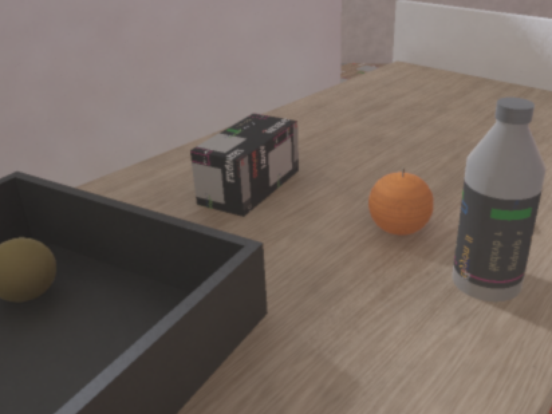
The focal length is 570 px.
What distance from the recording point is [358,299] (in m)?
0.52

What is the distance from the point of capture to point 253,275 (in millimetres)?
471

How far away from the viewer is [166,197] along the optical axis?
0.71 m

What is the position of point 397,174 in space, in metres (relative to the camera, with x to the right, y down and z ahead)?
(0.129, -0.034, 0.594)

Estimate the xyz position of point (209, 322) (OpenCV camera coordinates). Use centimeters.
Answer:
(-4.9, 8.5, 43.0)

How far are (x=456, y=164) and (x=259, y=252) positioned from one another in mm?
399

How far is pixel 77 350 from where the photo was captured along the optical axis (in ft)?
1.57

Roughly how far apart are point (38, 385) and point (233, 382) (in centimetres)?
14.6

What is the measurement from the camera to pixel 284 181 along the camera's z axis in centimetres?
72.7

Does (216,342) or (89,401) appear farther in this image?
(216,342)

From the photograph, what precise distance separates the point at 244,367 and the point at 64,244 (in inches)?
10.33

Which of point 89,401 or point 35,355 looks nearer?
point 89,401

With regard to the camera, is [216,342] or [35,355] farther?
[35,355]

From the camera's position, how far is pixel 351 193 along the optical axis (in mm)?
696

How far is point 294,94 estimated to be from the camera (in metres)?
1.26

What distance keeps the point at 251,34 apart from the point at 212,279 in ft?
2.58

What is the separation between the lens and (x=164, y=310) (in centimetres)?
51.7
